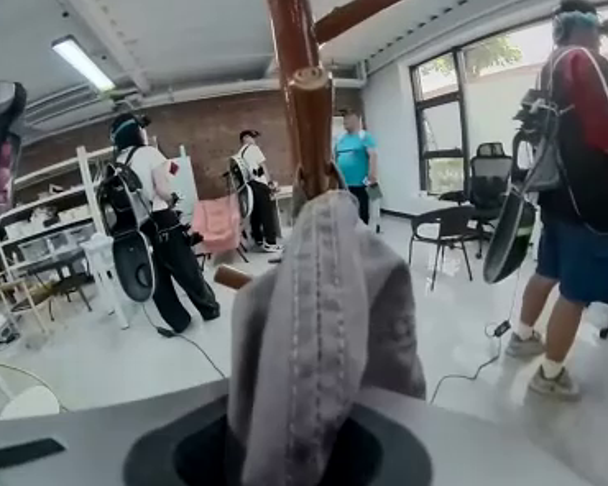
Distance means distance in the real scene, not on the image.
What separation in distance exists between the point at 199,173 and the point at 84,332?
10.005 feet

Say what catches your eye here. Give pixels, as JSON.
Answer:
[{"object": "cap", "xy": [313, 322]}]

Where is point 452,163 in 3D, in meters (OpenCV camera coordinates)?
(2.290, -1.227, 3.467)

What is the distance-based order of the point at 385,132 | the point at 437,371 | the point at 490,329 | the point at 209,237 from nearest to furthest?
1. the point at 437,371
2. the point at 490,329
3. the point at 209,237
4. the point at 385,132

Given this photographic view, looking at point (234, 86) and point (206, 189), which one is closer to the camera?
point (234, 86)

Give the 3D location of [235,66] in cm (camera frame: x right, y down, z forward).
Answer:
(-104.6, -284.7, 342.1)

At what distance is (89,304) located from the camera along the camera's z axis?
2.309 metres

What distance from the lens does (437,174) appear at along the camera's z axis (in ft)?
12.561

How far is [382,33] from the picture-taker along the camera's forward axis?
2.973 metres

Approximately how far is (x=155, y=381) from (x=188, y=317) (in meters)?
0.626

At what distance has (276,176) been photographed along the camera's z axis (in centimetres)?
441.8

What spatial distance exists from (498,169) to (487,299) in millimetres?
1610

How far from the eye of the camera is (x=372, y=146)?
285.0 cm

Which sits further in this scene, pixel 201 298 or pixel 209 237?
pixel 209 237

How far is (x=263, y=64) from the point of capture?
3.544 m

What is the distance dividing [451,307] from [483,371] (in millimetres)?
624

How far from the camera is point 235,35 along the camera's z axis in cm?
255.3

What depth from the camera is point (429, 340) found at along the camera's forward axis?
4.508ft
